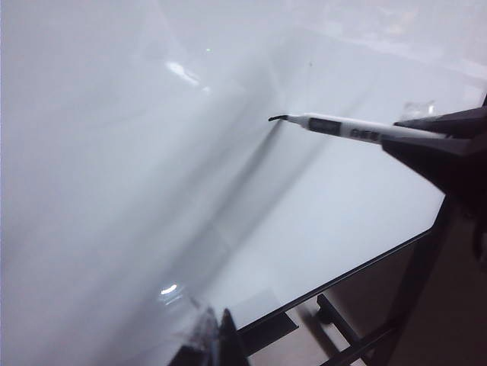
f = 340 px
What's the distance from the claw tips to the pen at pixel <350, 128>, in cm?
20.0 cm
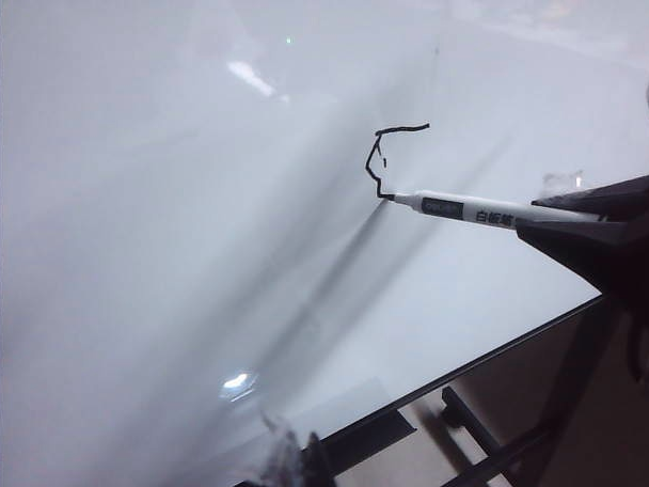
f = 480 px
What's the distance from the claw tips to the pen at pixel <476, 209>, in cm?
21.3 cm
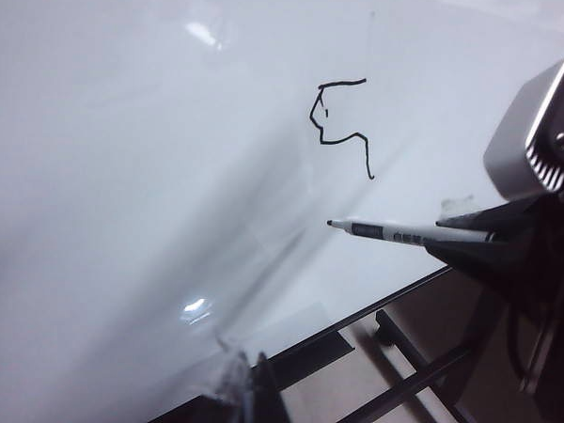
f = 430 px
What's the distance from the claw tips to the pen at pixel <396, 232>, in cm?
22.4 cm
